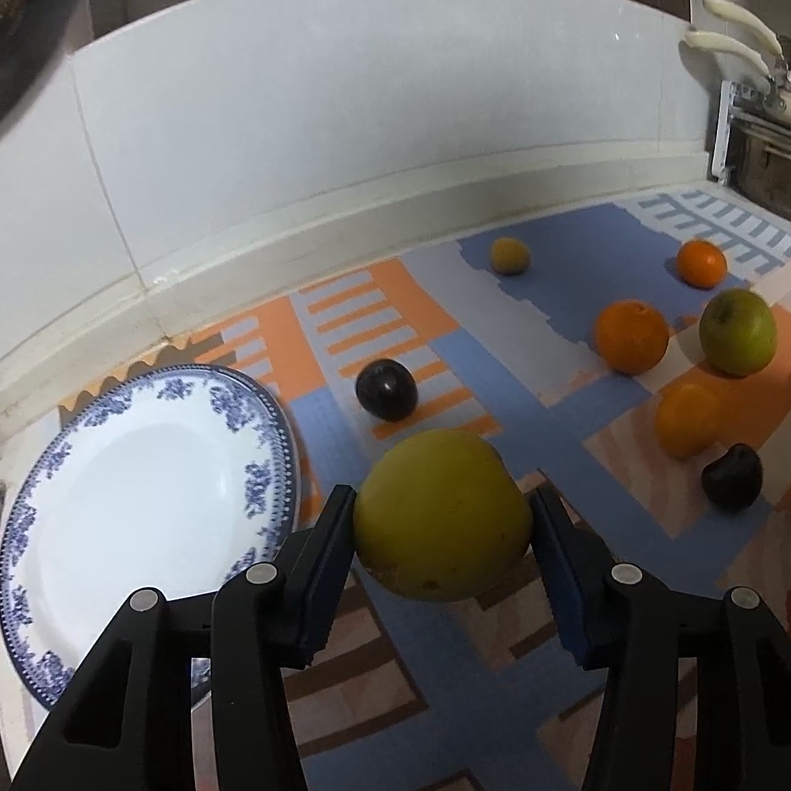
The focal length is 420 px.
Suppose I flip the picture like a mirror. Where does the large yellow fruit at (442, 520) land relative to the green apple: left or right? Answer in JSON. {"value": "right"}
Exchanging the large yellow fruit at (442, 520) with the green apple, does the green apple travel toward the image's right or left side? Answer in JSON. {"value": "left"}
